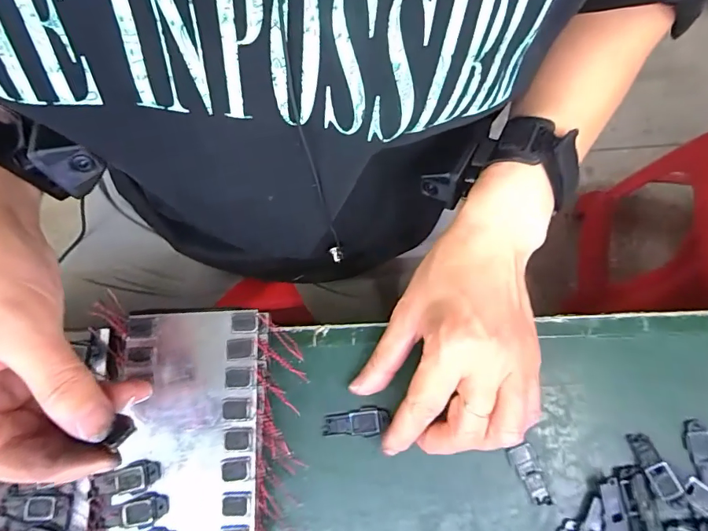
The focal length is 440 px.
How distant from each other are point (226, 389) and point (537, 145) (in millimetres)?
235

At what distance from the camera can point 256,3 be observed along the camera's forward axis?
0.524ft

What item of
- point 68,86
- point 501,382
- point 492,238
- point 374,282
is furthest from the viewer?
point 374,282

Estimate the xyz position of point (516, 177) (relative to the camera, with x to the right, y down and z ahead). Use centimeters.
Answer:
(9.7, -5.2, 26.3)

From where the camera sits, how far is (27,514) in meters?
0.258

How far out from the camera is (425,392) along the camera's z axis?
234 mm

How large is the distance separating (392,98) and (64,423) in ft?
0.640

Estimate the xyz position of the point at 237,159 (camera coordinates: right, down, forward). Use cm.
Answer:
(-5.7, -5.3, 21.7)

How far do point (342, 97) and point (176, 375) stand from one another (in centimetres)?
18.8

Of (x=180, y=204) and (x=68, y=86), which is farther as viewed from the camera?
(x=180, y=204)

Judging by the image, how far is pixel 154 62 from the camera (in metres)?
0.176

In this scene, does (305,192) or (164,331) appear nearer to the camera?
(305,192)

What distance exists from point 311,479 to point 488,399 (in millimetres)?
120

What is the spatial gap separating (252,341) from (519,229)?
0.175 m

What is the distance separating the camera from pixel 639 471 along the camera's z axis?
0.843ft

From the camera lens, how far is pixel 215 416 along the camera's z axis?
0.847ft

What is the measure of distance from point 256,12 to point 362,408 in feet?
0.723

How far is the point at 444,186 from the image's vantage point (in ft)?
0.988

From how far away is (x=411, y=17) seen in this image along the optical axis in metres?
0.160

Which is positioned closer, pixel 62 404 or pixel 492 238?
pixel 62 404

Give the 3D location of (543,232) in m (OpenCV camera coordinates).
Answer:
(0.117, -0.021, 0.272)

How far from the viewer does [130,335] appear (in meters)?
0.269

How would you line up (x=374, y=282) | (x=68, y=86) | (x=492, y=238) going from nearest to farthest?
(x=68, y=86), (x=492, y=238), (x=374, y=282)
